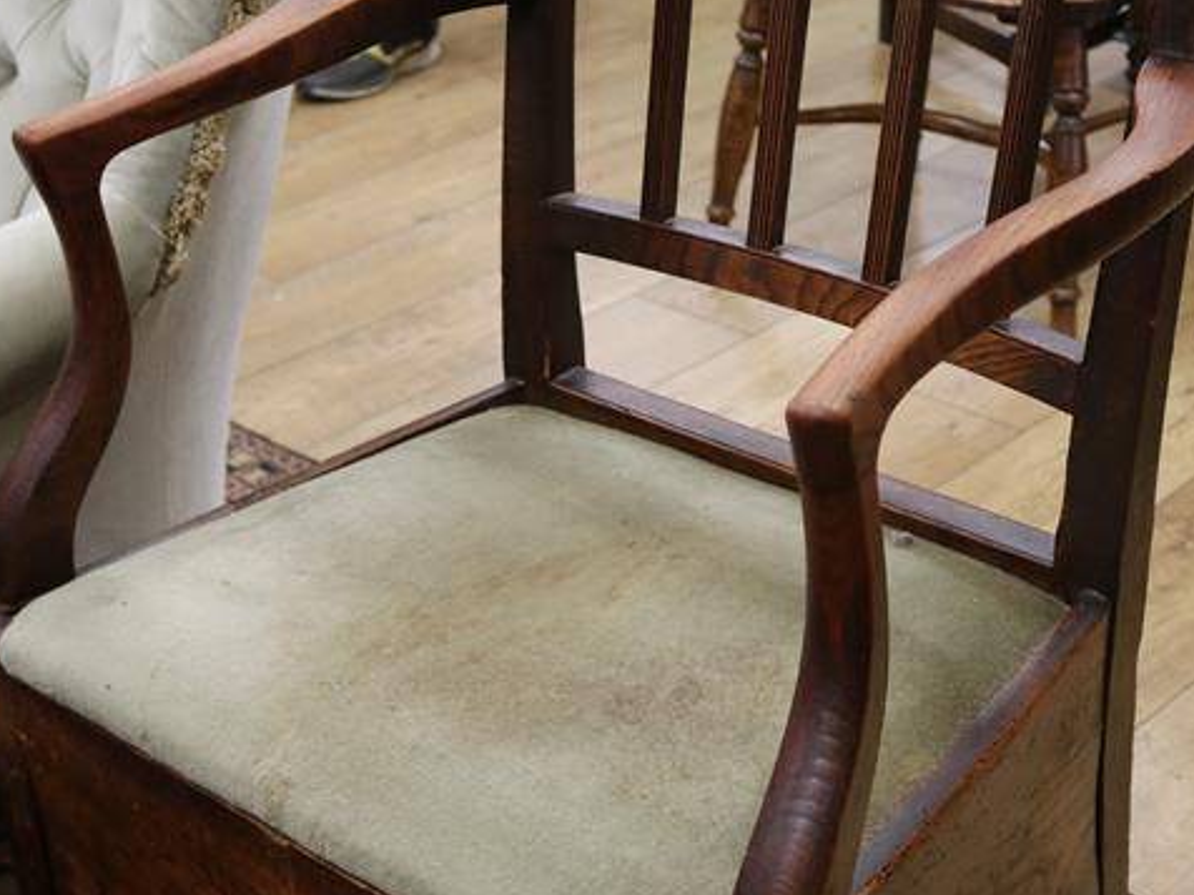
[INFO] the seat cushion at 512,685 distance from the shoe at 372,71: 2.09 m
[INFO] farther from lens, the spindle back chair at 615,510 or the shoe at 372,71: the shoe
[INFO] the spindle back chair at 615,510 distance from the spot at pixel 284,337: 1.25 m
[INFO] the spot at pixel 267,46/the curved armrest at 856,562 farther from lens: the spot at pixel 267,46
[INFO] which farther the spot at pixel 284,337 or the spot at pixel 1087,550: the spot at pixel 284,337
